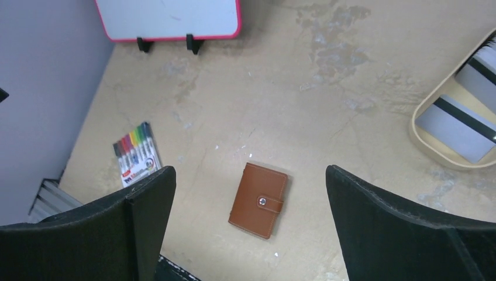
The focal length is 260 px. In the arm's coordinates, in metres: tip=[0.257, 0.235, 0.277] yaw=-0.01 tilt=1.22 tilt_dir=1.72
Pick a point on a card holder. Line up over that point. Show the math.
Card holder: pixel (257, 205)
Going straight down, the gripper lands at: (322, 200)
Error right in the picture ≈ -0.096 m
Error up in the picture ≈ -0.006 m
Picture right, in the arm's axes = (cos(yaw), sin(yaw)) = (cos(-0.01), sin(-0.01)) = (1.000, -0.010)
Picture up, in the arm's axes = (-sin(yaw), cos(yaw)) = (0.010, 1.000)
Move = error right × picture right + error up × picture up = -0.096 × (1.000, -0.010) + (-0.006) × (0.010, 1.000) = (-0.096, -0.005) m
Target = tip + move = (0.257, 0.235) + (-0.096, -0.005) = (0.161, 0.230) m
Length of the move = √((-0.096)² + (-0.005)²) = 0.096 m
Lined up before moving (within 0.02 m)? 0.096 ≥ 0.02, so no
